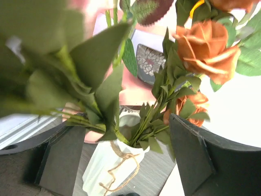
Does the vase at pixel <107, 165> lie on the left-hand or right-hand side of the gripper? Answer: Left
